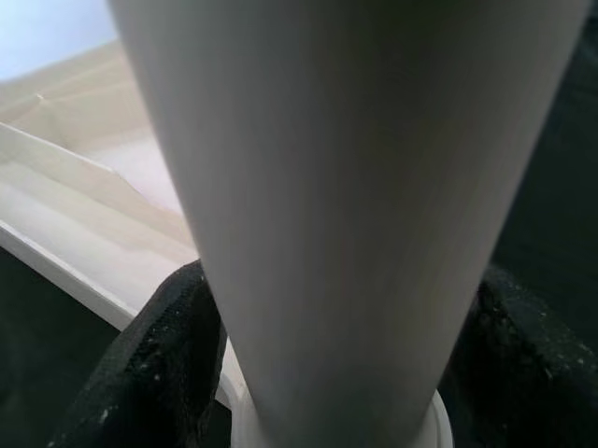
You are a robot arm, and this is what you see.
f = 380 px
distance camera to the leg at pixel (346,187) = 4.2 centimetres
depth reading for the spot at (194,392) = 6.7 centimetres
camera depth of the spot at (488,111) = 4.0 centimetres
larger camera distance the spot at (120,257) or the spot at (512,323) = The spot at (120,257)
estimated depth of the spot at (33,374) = 16.4 centimetres
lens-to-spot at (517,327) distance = 6.1 centimetres
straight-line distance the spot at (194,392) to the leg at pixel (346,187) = 4.9 centimetres
